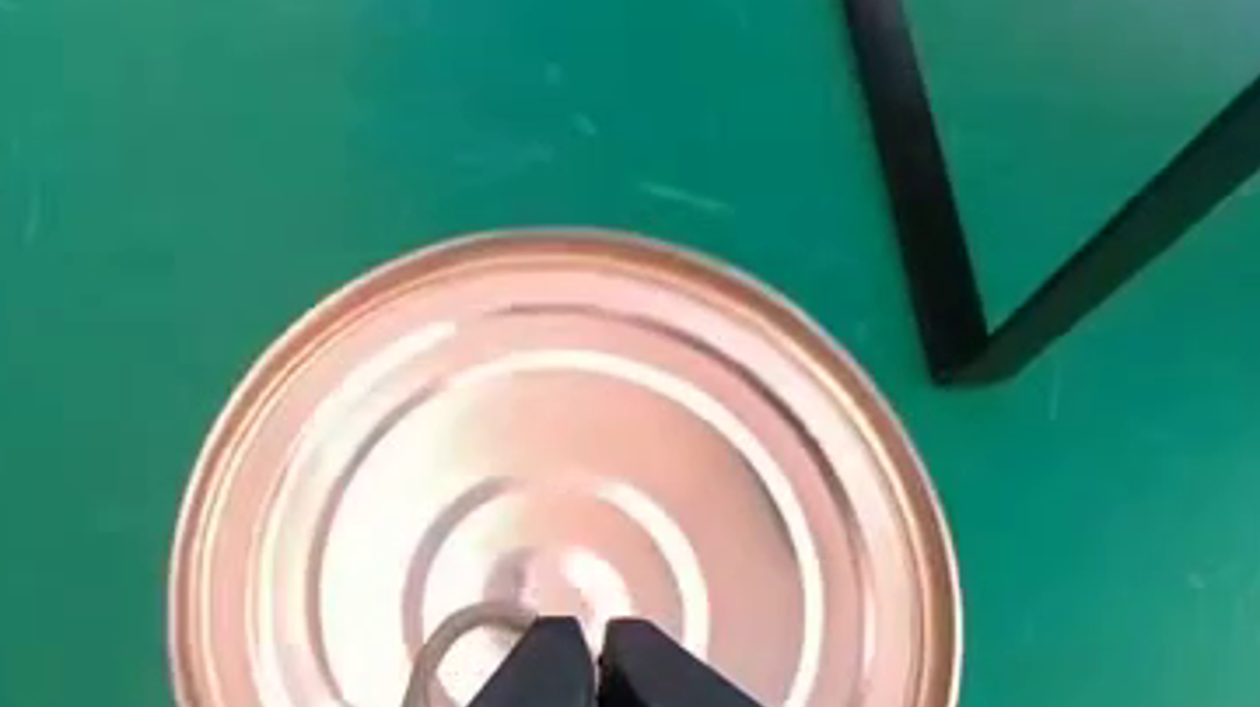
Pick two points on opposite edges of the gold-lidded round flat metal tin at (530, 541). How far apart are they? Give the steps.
Actual span ≈ 8.9 cm
Edge pixels: (171, 586), (932, 492)
Span in pixels = √((932 - 171)² + (586 - 492)²) = 767 px
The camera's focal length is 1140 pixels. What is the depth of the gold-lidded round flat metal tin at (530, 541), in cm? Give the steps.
Depth = focal length × actual span / span in pixels = 1140 × 8.9 / 767 = 13.2 cm
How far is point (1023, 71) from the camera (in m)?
0.208
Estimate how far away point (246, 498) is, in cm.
13.4
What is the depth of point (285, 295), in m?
0.185
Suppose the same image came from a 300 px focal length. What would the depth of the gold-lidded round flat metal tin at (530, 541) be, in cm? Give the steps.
Depth = focal length × actual span / span in pixels = 300 × 8.9 / 767 = 3.5 cm
